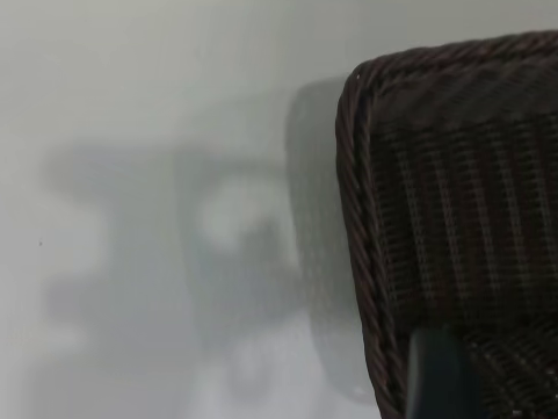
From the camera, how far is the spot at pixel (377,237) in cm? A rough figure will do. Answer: 34 centimetres.
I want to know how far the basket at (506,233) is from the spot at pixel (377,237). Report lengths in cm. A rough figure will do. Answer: 14 centimetres.
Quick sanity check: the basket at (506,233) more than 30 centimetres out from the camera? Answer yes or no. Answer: Yes.
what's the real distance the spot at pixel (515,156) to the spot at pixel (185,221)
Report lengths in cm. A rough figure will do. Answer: 21 centimetres.
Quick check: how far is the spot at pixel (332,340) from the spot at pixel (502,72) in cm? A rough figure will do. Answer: 19 centimetres.
